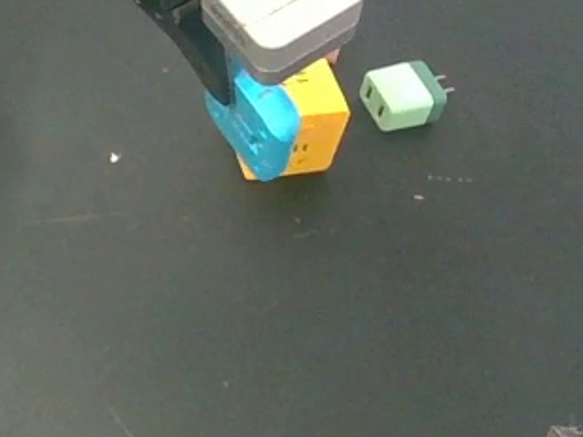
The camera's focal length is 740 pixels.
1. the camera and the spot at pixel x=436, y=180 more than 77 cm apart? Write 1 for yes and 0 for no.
0
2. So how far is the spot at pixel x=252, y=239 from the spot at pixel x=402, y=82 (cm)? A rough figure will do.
A straight line from the spot at pixel x=252, y=239 to the spot at pixel x=402, y=82 would be 16 cm long.
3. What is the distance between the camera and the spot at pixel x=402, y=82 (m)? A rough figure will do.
Looking through the camera, the spot at pixel x=402, y=82 is about 0.53 m away.
